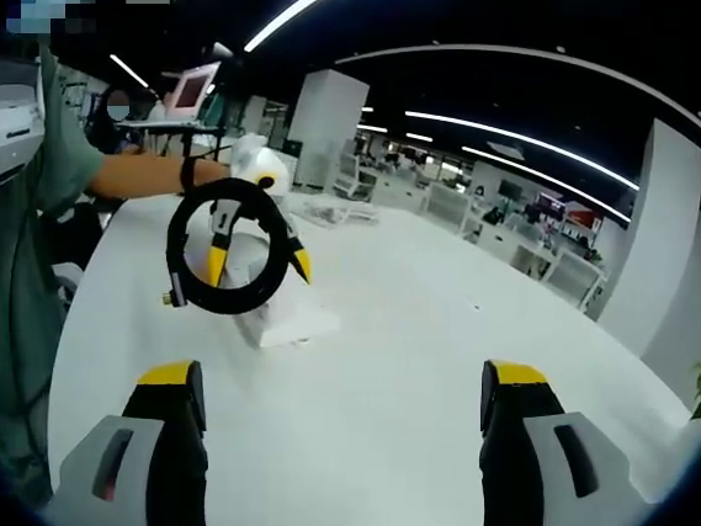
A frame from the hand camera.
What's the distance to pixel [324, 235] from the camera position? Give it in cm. 57.8cm.
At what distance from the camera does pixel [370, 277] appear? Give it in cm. 45.2cm.
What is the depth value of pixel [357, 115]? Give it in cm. 461.3cm.
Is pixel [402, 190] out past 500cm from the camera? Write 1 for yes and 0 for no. 0
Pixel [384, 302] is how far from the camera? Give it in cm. 38.9cm.
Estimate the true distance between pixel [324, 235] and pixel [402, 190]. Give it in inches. 98.7in.
